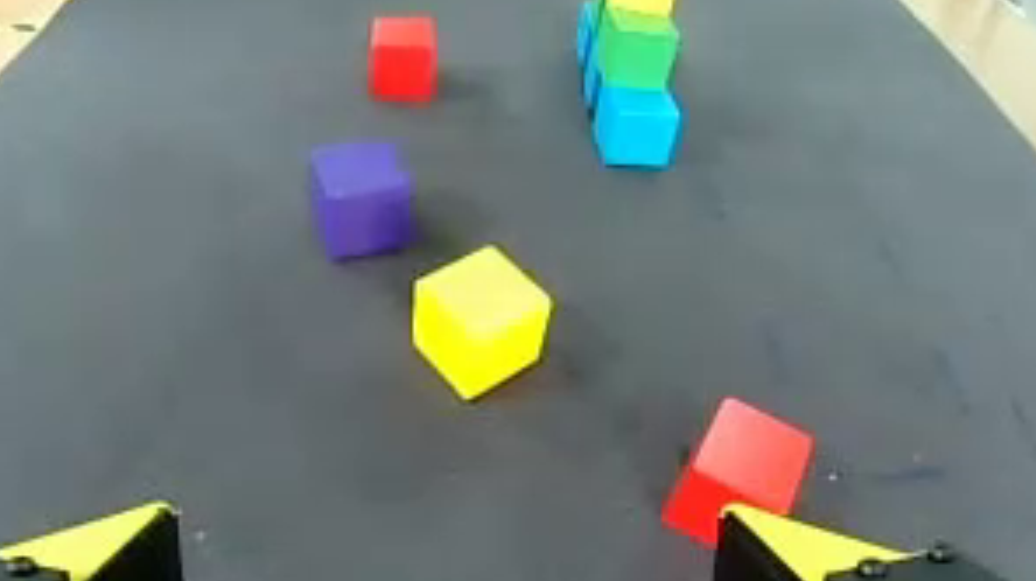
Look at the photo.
Sweeping your gaze down the frame from its upper edge, which would you notice first, the blue cube at pixel (x=635, y=124) or the yellow cube at pixel (x=477, y=309)?

the blue cube

Hooking the red cube at pixel (x=750, y=460) and towing it leftward across the picture would take it which way, away from the centre or toward the centre?

toward the centre

If the image is revealed gradually from the bottom up, which of the blue cube at pixel (x=635, y=124) or the red cube at pixel (x=750, y=460) appears first?

the red cube

Which of the blue cube at pixel (x=635, y=124) or the purple cube at pixel (x=362, y=187) would a right-to-left scan of the image pass over first?

the blue cube

If a tracker's offset is estimated x minus true x (rightward positive), and it put the estimate on the red cube at pixel (x=750, y=460) when the truth was the yellow cube at pixel (x=477, y=309), is the offset positive or negative?

positive

If someone accidentally deleted half the image and the purple cube at pixel (x=362, y=187) survived, which half went, right or left?

right

